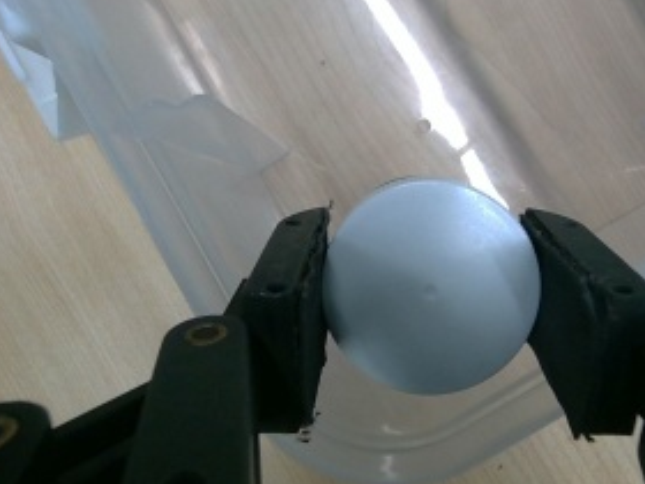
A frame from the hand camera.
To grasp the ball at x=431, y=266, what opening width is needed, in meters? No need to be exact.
0.04 m

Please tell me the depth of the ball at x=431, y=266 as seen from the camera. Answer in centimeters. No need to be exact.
9 cm

